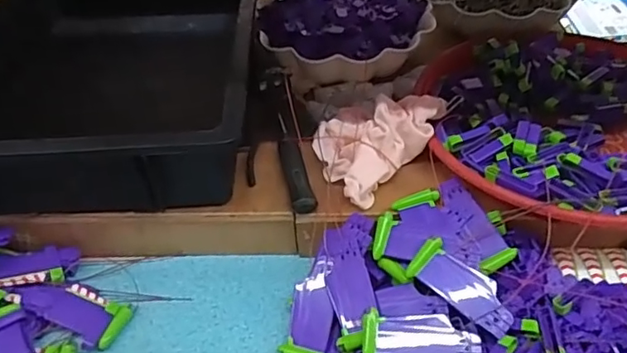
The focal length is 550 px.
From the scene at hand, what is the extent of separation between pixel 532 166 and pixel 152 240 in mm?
359

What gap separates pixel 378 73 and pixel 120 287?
354 mm

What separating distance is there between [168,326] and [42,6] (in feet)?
1.641

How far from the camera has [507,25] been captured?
66.1 cm

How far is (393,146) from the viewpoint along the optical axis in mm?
518

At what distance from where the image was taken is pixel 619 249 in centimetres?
50.5

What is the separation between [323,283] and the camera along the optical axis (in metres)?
0.482

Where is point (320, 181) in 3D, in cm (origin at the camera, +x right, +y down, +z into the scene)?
(0.7, 0.4, 52.6)

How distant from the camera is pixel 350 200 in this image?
505mm

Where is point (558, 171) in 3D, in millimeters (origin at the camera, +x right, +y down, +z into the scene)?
(215, -5, 478)

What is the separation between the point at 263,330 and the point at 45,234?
230mm

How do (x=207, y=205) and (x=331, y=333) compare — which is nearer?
(x=331, y=333)

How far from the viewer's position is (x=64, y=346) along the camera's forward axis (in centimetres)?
47.9

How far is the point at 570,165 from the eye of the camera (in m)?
0.481

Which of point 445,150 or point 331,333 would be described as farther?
point 445,150

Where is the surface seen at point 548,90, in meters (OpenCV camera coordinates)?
(0.254, -0.093, 0.585)

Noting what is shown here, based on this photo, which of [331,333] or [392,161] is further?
[392,161]

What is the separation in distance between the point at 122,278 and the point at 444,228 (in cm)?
29.9

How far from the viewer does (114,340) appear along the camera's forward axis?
0.486 m

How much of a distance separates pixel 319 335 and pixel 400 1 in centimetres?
43.1

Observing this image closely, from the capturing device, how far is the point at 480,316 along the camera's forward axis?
433mm
